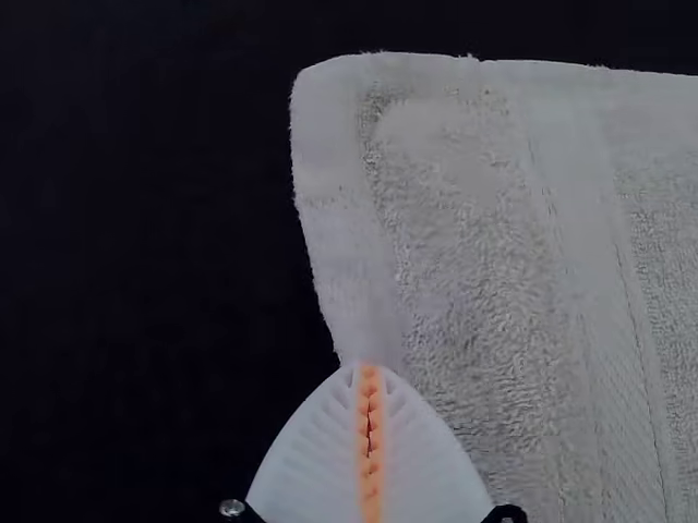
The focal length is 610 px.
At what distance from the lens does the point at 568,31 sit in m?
0.194

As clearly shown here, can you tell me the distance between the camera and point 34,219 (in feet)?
0.538

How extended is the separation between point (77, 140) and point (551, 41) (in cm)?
16.8

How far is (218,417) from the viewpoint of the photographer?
0.141 metres

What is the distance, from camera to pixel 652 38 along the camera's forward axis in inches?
7.69

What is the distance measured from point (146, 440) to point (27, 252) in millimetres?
74

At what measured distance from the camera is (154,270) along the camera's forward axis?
15.7cm

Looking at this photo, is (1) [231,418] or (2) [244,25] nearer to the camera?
(1) [231,418]

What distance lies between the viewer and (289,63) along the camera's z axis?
18.6 cm

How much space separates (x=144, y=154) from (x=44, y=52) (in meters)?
0.087

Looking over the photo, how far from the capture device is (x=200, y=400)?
143 mm

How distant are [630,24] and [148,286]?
0.645 feet

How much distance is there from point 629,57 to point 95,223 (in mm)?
191

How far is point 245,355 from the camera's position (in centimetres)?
14.8

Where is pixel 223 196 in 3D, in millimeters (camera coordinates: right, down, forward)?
(-44, -22, 166)

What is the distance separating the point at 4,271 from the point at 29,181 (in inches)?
1.32

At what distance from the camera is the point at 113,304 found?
0.501 feet

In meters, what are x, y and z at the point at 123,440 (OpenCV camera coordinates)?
(-0.065, 0.043, 0.137)

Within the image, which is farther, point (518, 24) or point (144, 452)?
point (518, 24)

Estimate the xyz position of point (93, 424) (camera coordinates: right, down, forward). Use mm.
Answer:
(-75, 40, 139)

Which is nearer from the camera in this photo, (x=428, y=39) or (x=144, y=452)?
(x=144, y=452)
